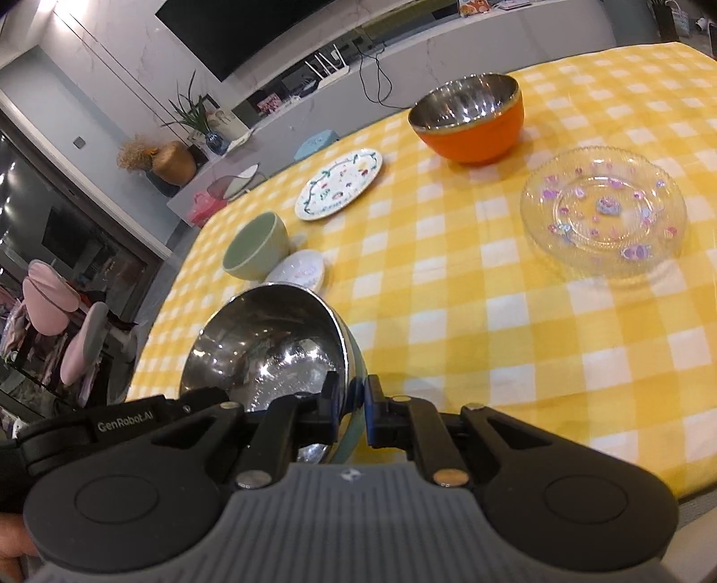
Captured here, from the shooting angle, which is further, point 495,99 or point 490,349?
point 495,99

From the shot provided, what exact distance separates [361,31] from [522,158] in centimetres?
168.0

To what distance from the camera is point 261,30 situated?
1.309 metres

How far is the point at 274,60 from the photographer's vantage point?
154.8 centimetres

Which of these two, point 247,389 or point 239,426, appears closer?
point 239,426

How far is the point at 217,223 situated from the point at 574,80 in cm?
74.4

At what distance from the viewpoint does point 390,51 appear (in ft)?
4.228

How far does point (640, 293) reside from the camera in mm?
165

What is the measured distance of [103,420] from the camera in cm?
10.6

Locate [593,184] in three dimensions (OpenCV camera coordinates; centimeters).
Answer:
(21.0, -10.3, 22.5)

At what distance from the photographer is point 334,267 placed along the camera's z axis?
0.363 metres

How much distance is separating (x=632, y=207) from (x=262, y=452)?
29.8cm

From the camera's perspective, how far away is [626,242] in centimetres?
18.4

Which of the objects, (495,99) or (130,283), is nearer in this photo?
(495,99)

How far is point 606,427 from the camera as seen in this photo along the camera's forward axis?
0.465 ft

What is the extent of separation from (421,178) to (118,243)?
2731 mm

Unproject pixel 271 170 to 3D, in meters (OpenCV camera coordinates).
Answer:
(-0.509, -0.813, 1.924)

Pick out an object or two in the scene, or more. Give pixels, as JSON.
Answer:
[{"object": "glass plate", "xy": [602, 210]}]
